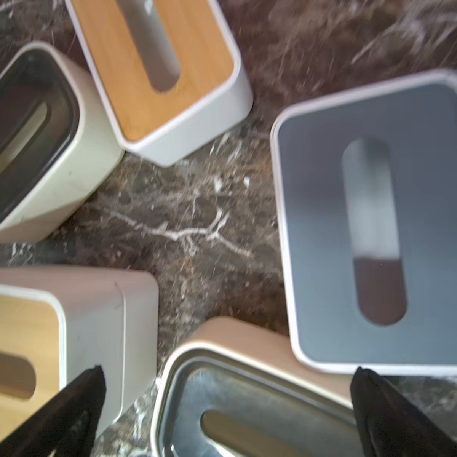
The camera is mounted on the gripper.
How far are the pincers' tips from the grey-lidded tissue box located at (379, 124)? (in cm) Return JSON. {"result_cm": 18}
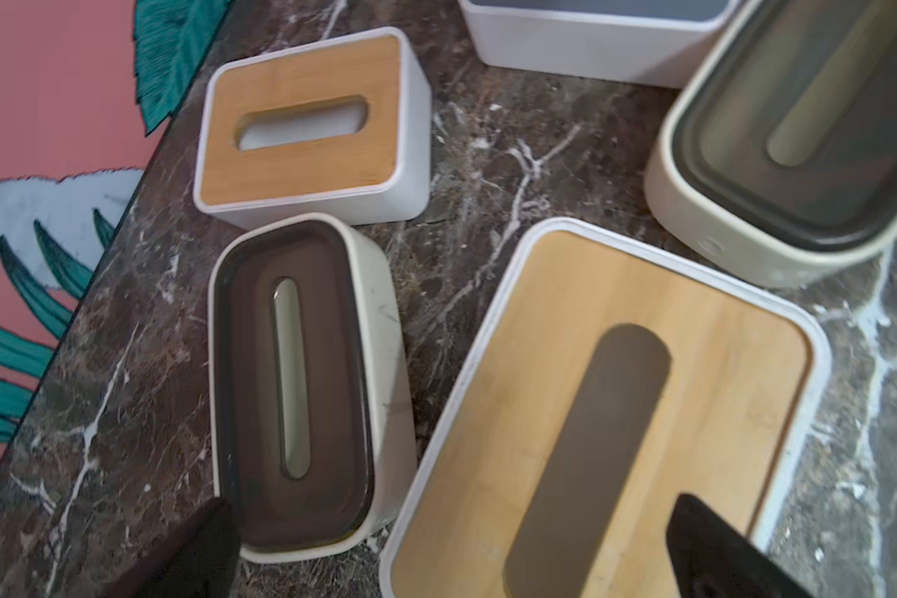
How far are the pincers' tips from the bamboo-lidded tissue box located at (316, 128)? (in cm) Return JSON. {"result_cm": 30}
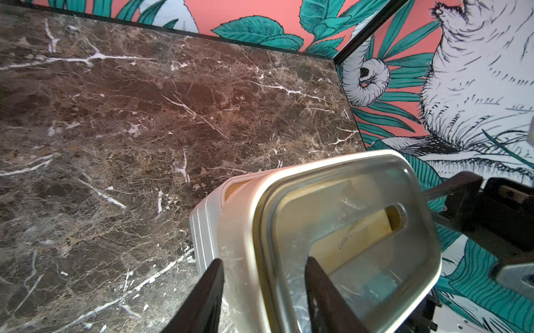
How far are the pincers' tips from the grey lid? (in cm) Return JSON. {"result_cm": 6}
